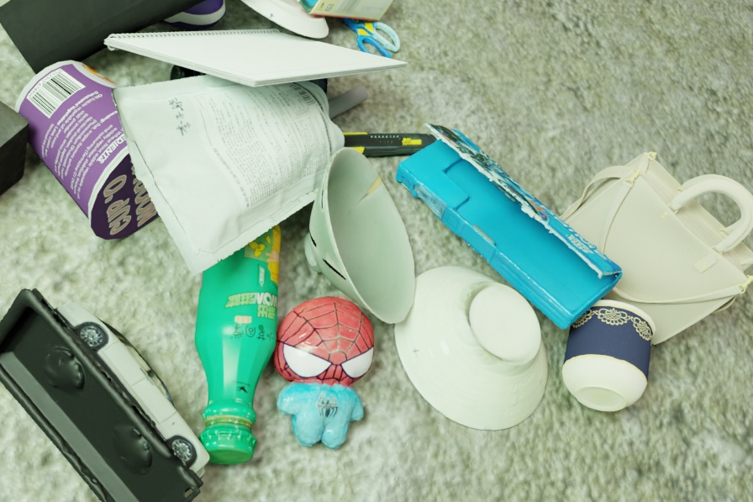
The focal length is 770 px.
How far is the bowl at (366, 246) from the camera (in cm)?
73.0
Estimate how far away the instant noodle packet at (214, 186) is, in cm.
66.9
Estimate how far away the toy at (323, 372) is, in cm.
66.8
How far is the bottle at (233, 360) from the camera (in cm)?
64.5
